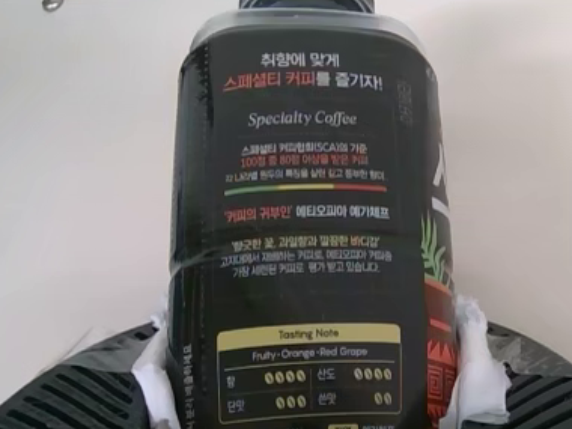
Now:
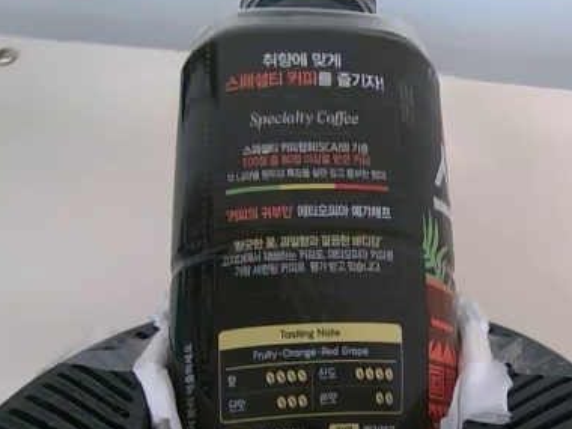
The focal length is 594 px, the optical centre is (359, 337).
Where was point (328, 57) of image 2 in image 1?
moved
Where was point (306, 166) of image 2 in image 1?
moved
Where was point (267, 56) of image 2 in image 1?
moved
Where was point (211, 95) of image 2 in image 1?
on the gripper
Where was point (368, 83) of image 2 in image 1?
moved
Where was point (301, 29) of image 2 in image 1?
moved
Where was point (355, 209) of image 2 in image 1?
moved
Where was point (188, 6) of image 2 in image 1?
out of view
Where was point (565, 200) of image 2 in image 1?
out of view
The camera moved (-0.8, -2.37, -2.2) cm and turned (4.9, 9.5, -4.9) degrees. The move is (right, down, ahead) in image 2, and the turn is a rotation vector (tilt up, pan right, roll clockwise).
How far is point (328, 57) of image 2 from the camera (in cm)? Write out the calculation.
In image 1: it moved, so can't triangulate
Estimated depth ≈ 10.8 cm
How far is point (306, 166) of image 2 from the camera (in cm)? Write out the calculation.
In image 1: it moved, so can't triangulate
Estimated depth ≈ 10.4 cm
